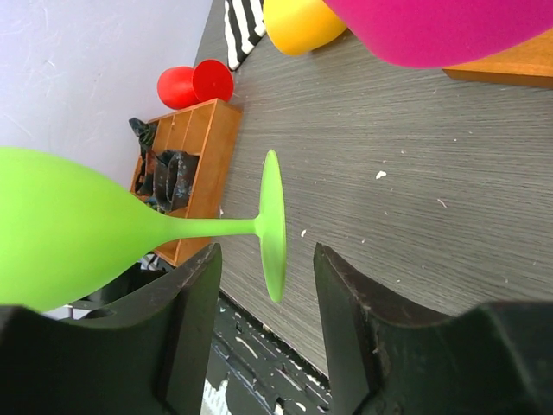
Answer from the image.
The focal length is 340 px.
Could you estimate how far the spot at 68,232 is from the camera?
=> It's 13.4 centimeters away.
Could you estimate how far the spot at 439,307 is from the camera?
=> It's 24.5 centimeters away.
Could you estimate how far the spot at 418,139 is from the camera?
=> It's 28.7 centimeters away.
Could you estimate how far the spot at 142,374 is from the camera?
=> It's 6.2 centimeters away.
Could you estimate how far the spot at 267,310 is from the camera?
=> It's 39.0 centimeters away.
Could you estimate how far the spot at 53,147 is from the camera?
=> It's 69.3 centimeters away.
